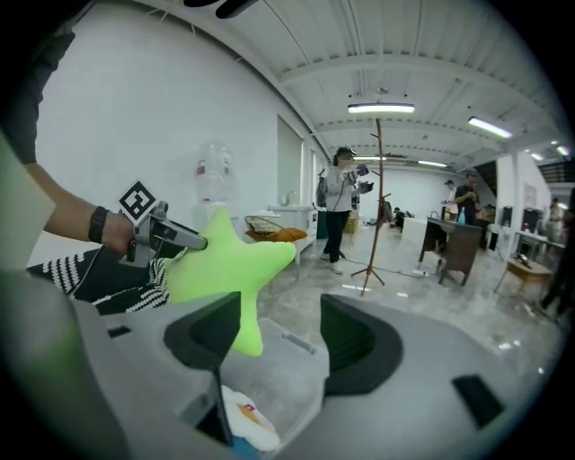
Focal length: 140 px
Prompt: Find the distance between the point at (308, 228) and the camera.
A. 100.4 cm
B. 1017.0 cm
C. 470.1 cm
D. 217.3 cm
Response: D. 217.3 cm

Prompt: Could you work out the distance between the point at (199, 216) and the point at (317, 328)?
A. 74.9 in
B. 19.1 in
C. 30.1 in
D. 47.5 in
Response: D. 47.5 in

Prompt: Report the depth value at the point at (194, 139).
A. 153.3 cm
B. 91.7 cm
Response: B. 91.7 cm

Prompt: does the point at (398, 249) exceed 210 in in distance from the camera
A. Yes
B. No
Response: B. No

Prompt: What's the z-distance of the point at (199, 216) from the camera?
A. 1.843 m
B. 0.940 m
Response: B. 0.940 m

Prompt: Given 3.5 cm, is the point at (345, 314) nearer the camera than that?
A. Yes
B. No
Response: B. No

